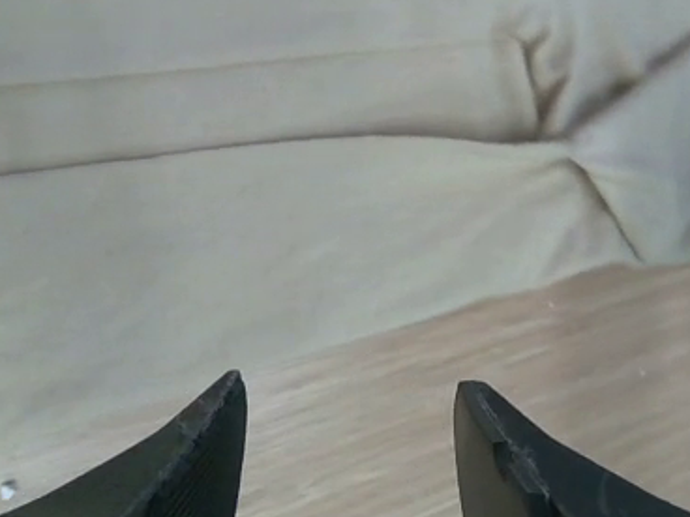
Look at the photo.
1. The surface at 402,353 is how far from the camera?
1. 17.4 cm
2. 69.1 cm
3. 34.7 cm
3. 34.7 cm
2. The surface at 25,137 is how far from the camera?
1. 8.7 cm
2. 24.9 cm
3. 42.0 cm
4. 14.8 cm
2. 24.9 cm
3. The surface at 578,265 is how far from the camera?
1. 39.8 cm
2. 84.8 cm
1. 39.8 cm
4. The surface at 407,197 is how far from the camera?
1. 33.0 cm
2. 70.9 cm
1. 33.0 cm
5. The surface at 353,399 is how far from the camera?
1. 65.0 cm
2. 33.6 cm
2. 33.6 cm
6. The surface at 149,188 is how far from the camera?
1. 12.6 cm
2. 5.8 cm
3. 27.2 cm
3. 27.2 cm
